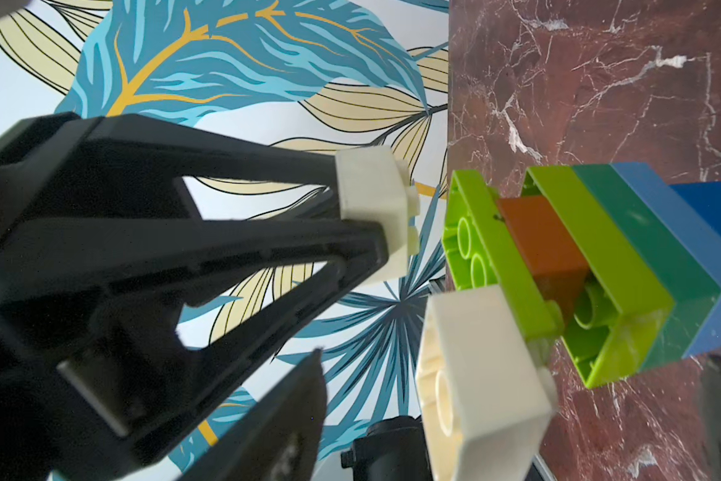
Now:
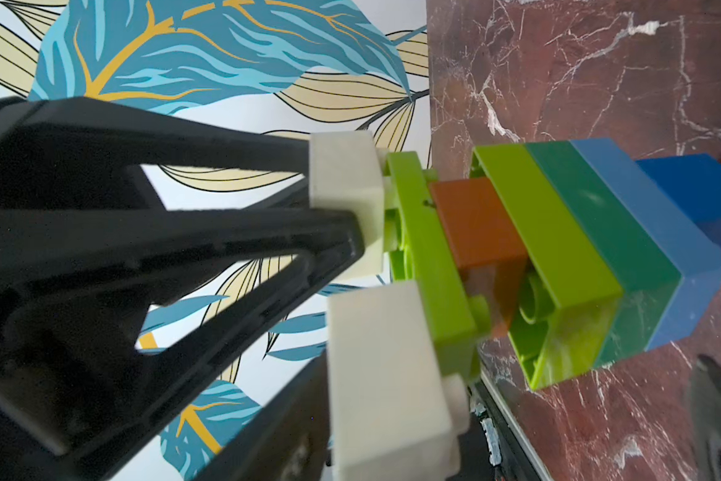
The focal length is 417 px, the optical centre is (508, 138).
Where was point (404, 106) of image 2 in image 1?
[421, 119]
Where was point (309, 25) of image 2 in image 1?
[335, 37]
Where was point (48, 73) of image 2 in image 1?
[88, 72]
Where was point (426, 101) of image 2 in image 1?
[444, 115]
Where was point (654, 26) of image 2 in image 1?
[681, 60]
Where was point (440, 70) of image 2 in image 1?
[460, 86]
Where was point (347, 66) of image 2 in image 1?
[369, 78]
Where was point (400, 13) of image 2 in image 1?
[422, 30]
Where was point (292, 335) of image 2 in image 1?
[301, 339]
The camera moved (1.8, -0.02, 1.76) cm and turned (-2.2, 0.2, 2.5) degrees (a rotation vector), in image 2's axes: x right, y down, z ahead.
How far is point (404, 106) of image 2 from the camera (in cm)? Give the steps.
In image 1: (421, 119)
Lens distortion: small
Without the rotation = (421, 119) rotated by (2.2, -0.2, -2.5) degrees = (418, 107)
Disparity in x = 418 - 404 = 14 px
Pixels from centre = 418 - 508 = -90 px
Depth = (focal length * move right - pixels from centre * move ahead) / disparity = (417 * 1.8 - (-90) * 1.76) / 14 = (750.6 - (-158.4)) / 14 = 909 / 14 = 64.9 cm
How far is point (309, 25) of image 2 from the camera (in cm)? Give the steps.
In image 1: (335, 37)
Lens distortion: small, but non-square pixels can throw off triangulation
Depth ~ 58.9 cm
